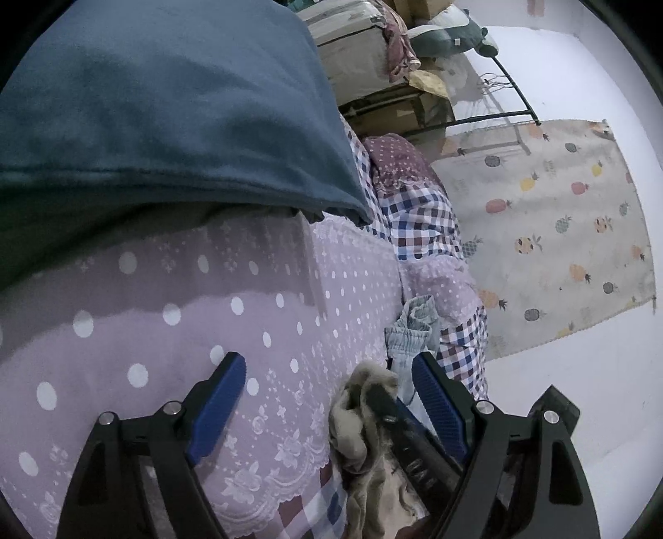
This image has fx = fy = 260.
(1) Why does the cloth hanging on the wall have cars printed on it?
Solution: It doesn't have cars on it; it's printed with fruit such as pineapples.
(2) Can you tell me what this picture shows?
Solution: A black gripper with blue pads is reaching toward clothes on a bed with a purple dotted cover, with a fruit-patterned cloth hanging on the white wall behind.
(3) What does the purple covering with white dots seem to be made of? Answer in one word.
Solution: Fabric
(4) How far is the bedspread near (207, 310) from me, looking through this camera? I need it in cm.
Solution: 11.1 cm
